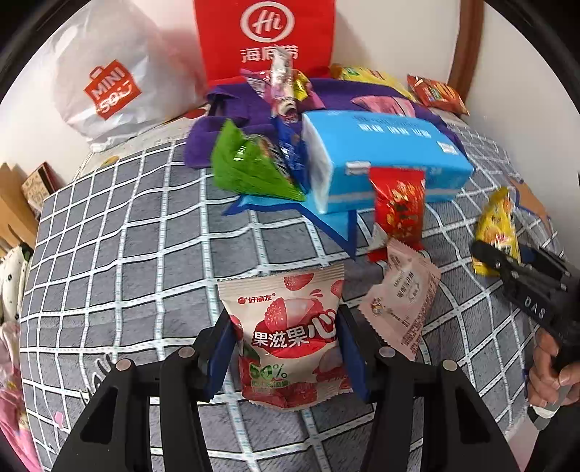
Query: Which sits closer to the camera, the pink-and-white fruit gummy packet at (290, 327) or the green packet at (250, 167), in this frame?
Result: The pink-and-white fruit gummy packet.
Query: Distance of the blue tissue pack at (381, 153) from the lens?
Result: 14.1 centimetres.
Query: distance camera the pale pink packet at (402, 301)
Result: 12.1 centimetres.
